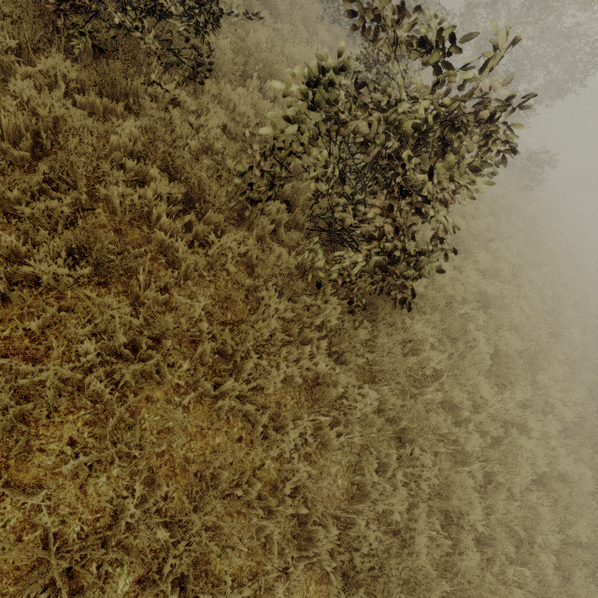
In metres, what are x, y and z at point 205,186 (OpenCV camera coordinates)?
(-1.25, -1.50, 3.99)

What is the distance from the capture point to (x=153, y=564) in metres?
2.31

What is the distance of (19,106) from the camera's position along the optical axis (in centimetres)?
334

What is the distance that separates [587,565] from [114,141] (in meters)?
10.0

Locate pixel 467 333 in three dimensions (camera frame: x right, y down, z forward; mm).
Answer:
(3545, 717, 6285)

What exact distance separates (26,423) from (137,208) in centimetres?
254

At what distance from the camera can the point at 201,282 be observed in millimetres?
3887

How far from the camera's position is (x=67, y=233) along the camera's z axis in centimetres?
294

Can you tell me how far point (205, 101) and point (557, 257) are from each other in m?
17.5

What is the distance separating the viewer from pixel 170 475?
2814 millimetres

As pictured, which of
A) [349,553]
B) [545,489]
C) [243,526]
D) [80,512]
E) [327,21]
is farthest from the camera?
[327,21]

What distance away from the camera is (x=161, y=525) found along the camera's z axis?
2.57m

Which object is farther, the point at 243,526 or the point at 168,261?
the point at 168,261

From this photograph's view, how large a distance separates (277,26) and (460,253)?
27.1 feet

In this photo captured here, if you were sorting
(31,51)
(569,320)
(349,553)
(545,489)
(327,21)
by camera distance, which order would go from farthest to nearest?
1. (569,320)
2. (327,21)
3. (545,489)
4. (31,51)
5. (349,553)

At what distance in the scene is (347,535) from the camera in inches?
134

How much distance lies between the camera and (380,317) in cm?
474

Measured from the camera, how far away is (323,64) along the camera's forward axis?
9.11 metres

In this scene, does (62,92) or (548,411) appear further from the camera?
(548,411)

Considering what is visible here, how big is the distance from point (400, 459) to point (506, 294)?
22.9 feet

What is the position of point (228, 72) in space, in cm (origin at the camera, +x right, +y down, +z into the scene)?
(-140, -451, 595)
